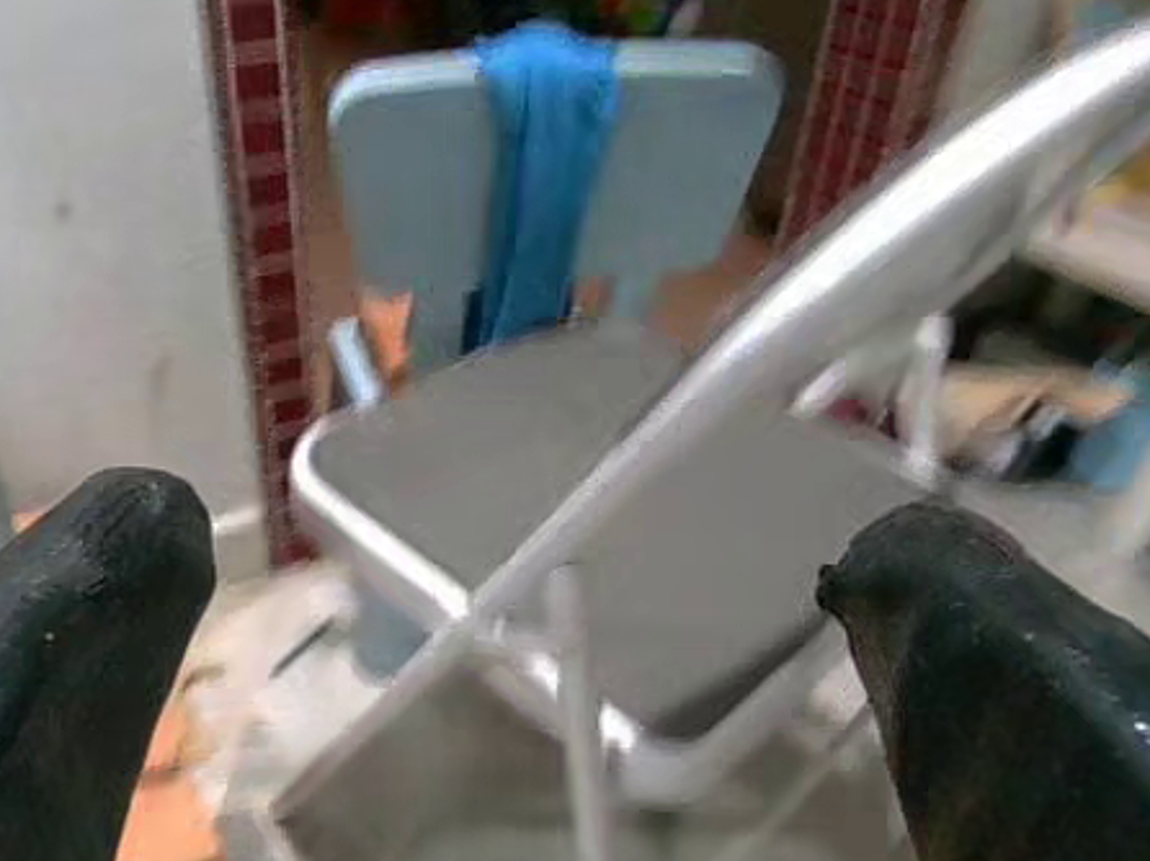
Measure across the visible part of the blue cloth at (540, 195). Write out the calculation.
Real size ≈ 24.8 cm
Opposite edges: (537, 330), (545, 21)
Size in the image = √((545 − 537)² + (330 − 21)²) = 309 px
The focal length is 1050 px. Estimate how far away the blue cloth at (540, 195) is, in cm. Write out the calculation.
Distance = focal length × real size ÷ size in the image = 1050 × 24.8 ÷ 309 = 84.3 cm
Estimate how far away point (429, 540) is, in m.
0.69
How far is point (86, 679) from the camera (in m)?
0.08
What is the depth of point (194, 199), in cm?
100.5
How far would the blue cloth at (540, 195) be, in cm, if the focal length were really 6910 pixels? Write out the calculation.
Distance = focal length × real size ÷ size in the image = 6910 × 24.8 ÷ 309 = 554.6 cm
